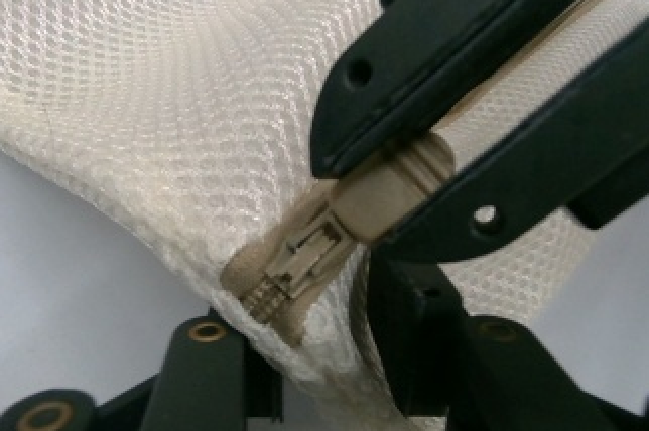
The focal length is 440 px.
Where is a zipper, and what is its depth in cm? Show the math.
Location: (277, 274)
Opposite edges: (253, 315), (410, 141)
Size in pixels = √((410 - 253)² + (315 - 141)²) = 234 px
True size ≈ 3.1 cm
Distance = focal length · true size / size in pixels = 440 · 3.1 / 234 = 5.8 cm
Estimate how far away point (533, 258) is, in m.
0.126
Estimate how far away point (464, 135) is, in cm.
14.0
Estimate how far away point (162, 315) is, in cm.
10.3
